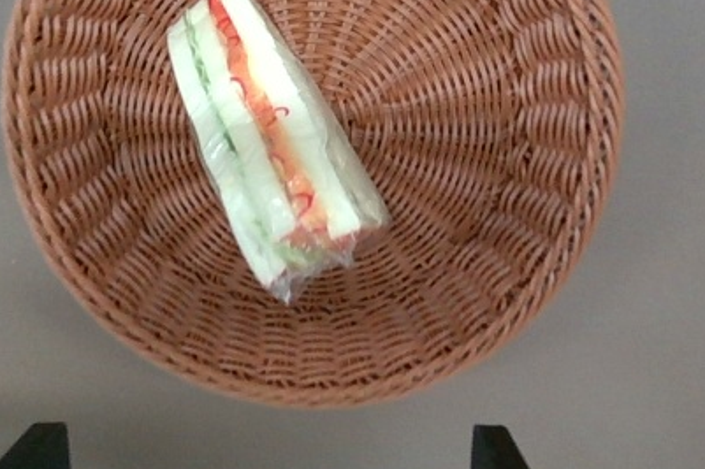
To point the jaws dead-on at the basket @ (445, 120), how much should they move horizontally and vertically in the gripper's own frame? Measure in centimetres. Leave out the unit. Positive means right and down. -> (+7.6, -6.9)
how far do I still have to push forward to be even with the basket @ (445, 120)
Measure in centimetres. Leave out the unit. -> 21.0
